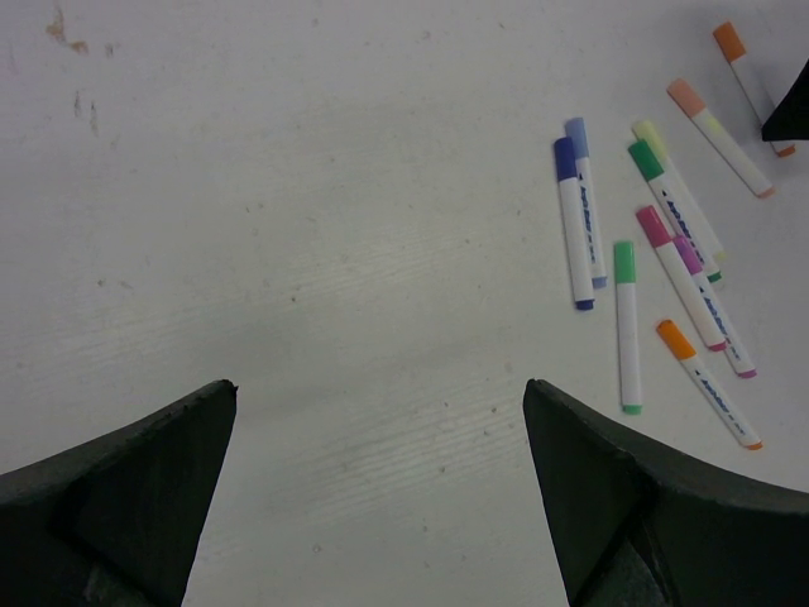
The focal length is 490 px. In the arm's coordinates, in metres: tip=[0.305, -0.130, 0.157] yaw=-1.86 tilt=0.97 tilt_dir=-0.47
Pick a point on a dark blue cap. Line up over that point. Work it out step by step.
Dark blue cap: pixel (563, 146)
Where the gripper would land: (330, 375)
Error right in the image ≈ 0.159 m
Error up in the image ≈ 0.160 m
Image right, in the arm's axes = (cos(yaw), sin(yaw)) = (cos(-1.86), sin(-1.86)) = (-0.285, -0.958)
Image up, in the arm's axes = (-sin(yaw), cos(yaw)) = (0.958, -0.285)
Move = error right × image right + error up × image up = 0.159 × (-0.285, -0.958) + 0.160 × (0.958, -0.285) = (0.108, -0.198) m
Goal = tip + move = (0.305, -0.130) + (0.108, -0.198) = (0.413, -0.328) m
Distance to move = √(0.108² + (-0.198)²) = 0.226 m
Lined up before moving (within 0.02 m)? 0.226 ≥ 0.02, so no
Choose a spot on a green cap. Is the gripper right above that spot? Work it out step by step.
Green cap: pixel (641, 152)
Where the gripper would land: (330, 375)
Error right in the image ≈ 0.227 m
Error up in the image ≈ 0.165 m
Image right, in the arm's axes = (cos(yaw), sin(yaw)) = (cos(-1.86), sin(-1.86)) = (-0.285, -0.958)
Image up, in the arm's axes = (-sin(yaw), cos(yaw)) = (0.958, -0.285)
Move = error right × image right + error up × image up = 0.227 × (-0.285, -0.958) + 0.165 × (0.958, -0.285) = (0.093, -0.264) m
Goal = tip + move = (0.305, -0.130) + (0.093, -0.264) = (0.398, -0.394) m
Distance to move = √(0.093² + (-0.264)²) = 0.280 m
Lined up (within 0.02 m)? 0.280 ≥ 0.02, so no
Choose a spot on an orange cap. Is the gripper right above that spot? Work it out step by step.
Orange cap: pixel (675, 340)
Where the gripper would land: (330, 375)
Error right in the image ≈ 0.250 m
Error up in the image ≈ 0.023 m
Image right, in the arm's axes = (cos(yaw), sin(yaw)) = (cos(-1.86), sin(-1.86)) = (-0.285, -0.958)
Image up, in the arm's axes = (-sin(yaw), cos(yaw)) = (0.958, -0.285)
Move = error right × image right + error up × image up = 0.250 × (-0.285, -0.958) + 0.023 × (0.958, -0.285) = (-0.049, -0.246) m
Goal = tip + move = (0.305, -0.130) + (-0.049, -0.246) = (0.256, -0.376) m
Distance to move = √((-0.049)² + (-0.246)²) = 0.251 m
Lined up (within 0.02 m)? 0.251 ≥ 0.02, so no
